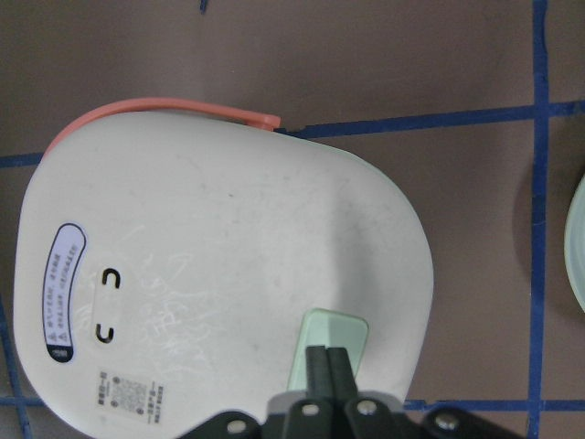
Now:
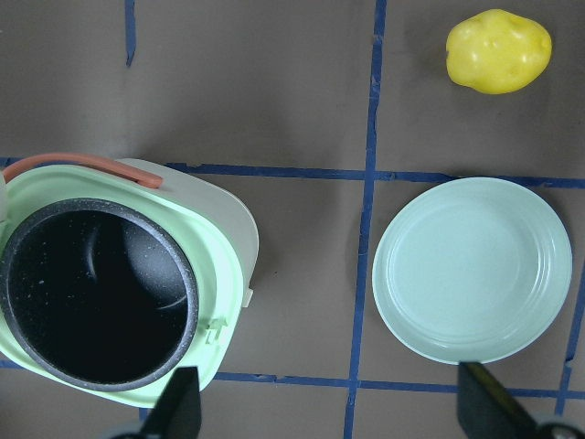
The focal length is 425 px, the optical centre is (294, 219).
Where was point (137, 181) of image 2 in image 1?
[247, 123]
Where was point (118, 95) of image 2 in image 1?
[193, 51]
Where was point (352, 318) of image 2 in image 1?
[528, 315]
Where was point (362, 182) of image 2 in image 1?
[531, 122]
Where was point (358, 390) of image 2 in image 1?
[542, 413]
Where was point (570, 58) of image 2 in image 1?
out of view
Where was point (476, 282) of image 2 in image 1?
out of view
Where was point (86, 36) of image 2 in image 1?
out of view
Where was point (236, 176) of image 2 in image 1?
[352, 137]
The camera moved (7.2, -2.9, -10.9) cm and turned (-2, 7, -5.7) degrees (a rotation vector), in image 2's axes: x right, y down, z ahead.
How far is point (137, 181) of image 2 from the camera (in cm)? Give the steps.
In image 1: (247, 123)
Lens distortion: small
With the camera's turn undone = (247, 123) rotated by (2, -7, 5.7) degrees = (204, 98)
Disparity in y = 98 − 181 = -83 px
Pixels from centre = 98 − 219 = -121 px
Depth = (focal length × move down − pixels from centre × move ahead) / disparity = (425 × (-2.9) − (-121) × (-10.9)) / (-83) = (-1232.5 − 1318.9) / (-83) = -2551.4 / (-83) = 30.7 cm
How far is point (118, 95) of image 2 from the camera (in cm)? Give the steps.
In image 1: (193, 51)
Lens distortion: small
With the camera's turn undone = (193, 51) rotated by (2, -7, 5.7) degrees = (153, 15)
Disparity in y = 15 − 95 = -80 px
Pixels from centre = 15 − 219 = -204 px
Depth = (focal length × move down − pixels from centre × move ahead) / disparity = (425 × (-2.9) − (-204) × (-10.9)) / (-80) = (-1232.5 − 2223.6) / (-80) = -3456.1 / (-80) = 43.2 cm
